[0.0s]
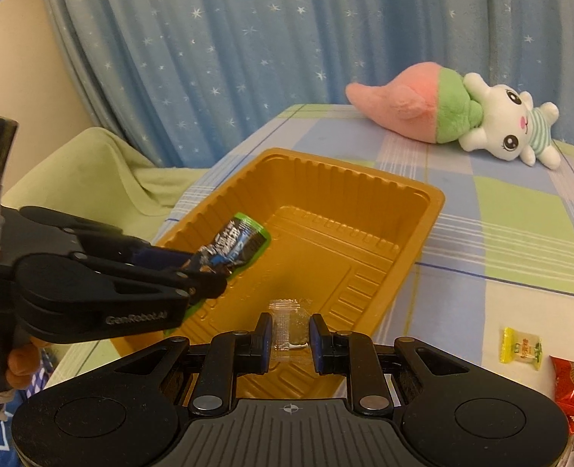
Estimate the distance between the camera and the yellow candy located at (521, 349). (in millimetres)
157 millimeters

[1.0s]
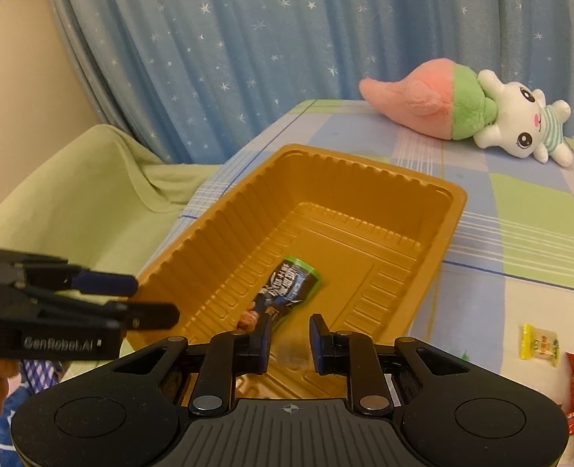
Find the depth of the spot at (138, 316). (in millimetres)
147 millimeters

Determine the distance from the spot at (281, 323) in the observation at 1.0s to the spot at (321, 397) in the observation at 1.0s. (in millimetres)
76 millimeters

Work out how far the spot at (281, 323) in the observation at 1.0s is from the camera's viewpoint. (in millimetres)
241 millimeters

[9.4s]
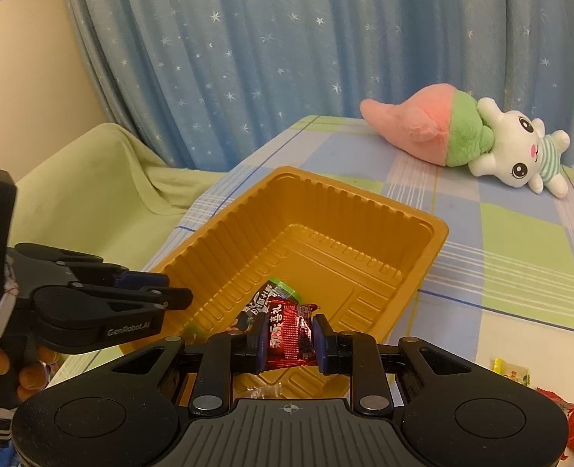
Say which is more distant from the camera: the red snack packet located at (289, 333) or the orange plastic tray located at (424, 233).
the orange plastic tray

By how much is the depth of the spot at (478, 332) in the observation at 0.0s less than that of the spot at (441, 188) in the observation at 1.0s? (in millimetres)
40 millimeters

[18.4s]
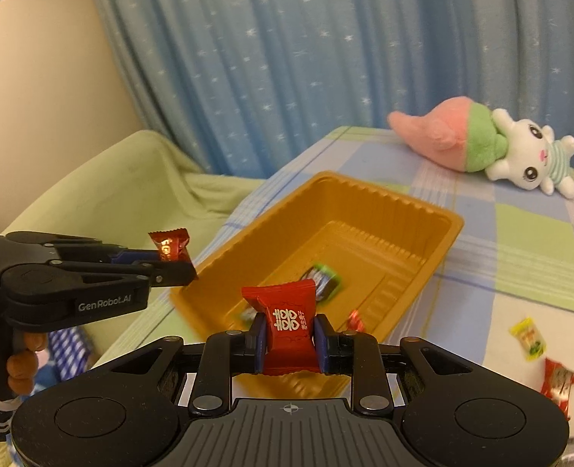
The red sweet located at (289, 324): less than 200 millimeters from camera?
yes

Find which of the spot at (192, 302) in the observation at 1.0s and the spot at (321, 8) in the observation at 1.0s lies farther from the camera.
the spot at (321, 8) in the observation at 1.0s

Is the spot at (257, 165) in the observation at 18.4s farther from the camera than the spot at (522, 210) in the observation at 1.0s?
yes

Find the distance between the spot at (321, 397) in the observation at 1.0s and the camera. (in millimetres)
187 millimeters

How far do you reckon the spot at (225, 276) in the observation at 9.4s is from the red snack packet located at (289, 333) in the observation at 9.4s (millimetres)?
196 millimeters

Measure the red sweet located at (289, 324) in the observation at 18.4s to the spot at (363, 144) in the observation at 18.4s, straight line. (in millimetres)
564 millimeters

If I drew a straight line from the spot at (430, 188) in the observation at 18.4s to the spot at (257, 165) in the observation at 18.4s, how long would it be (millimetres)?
843 millimeters

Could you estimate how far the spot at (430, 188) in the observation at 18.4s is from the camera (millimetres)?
425 millimeters

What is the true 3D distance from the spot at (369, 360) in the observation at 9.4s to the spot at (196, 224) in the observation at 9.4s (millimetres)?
381 millimeters

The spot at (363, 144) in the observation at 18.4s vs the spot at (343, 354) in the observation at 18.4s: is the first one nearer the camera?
no

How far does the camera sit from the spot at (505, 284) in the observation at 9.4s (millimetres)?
236 millimeters

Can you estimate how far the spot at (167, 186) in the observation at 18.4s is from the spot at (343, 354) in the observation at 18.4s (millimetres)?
1260 millimeters

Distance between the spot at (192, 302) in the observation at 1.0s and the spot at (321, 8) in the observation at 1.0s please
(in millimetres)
647 millimeters

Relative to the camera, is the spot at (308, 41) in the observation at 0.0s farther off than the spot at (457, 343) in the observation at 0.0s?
yes

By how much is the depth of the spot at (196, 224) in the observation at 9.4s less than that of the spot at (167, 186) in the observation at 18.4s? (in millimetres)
776 millimeters

